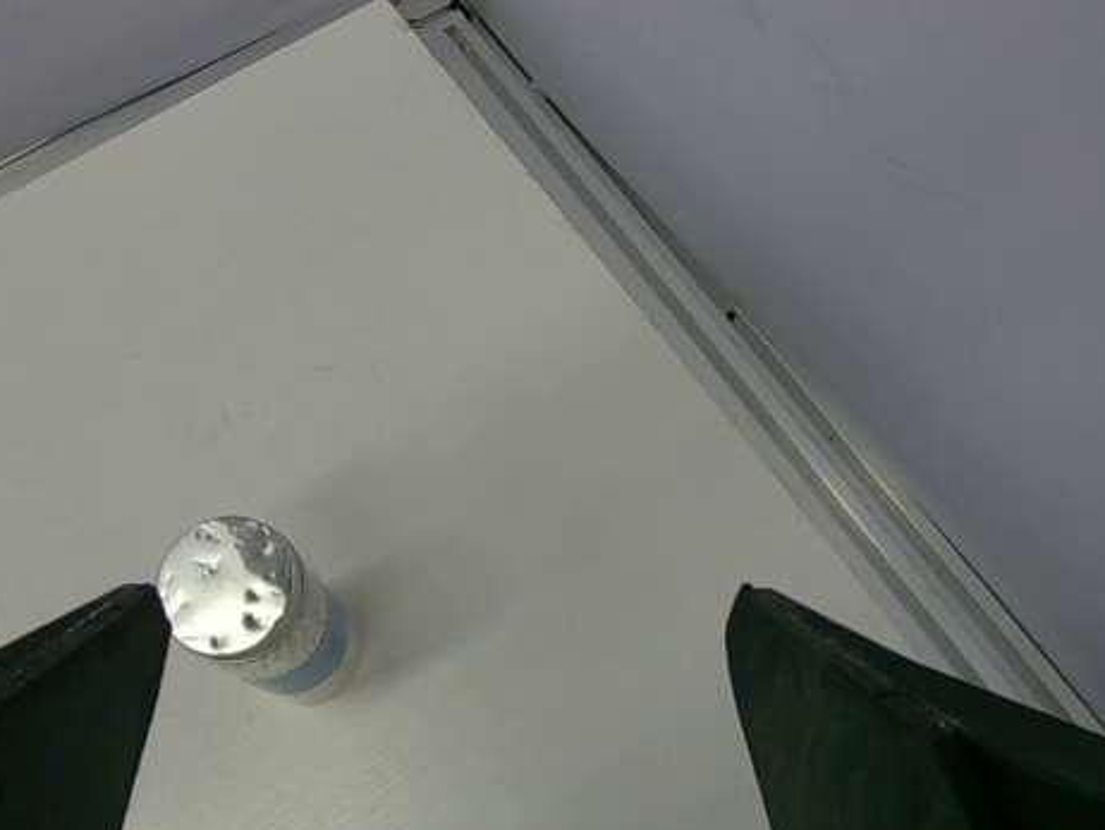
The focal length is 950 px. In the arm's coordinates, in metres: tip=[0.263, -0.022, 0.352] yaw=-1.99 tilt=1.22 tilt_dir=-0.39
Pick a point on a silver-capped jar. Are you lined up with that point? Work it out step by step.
Silver-capped jar: at (242, 599)
Spot straight below the gripper: (505, 759)
Offset right in the image: about -0.096 m
Offset up in the image: about 0.050 m
Image right, in the arm's axes = (cos(yaw), sin(yaw)) = (cos(-1.99), sin(-1.99)) = (-0.407, -0.913)
Image up, in the arm's axes = (-sin(yaw), cos(yaw)) = (0.913, -0.407)
Move = offset right * image right + offset up * image up = -0.096 * (-0.407, -0.913) + 0.050 * (0.913, -0.407) = (0.085, 0.067) m
New position = tip + move = (0.263, -0.022) + (0.085, 0.067) = (0.348, 0.045) m
Distance to move = sqrt(0.085^2 + 0.067^2) = 0.108 m
Lined up (within 0.02 m)? 0.108 >= 0.02, so no
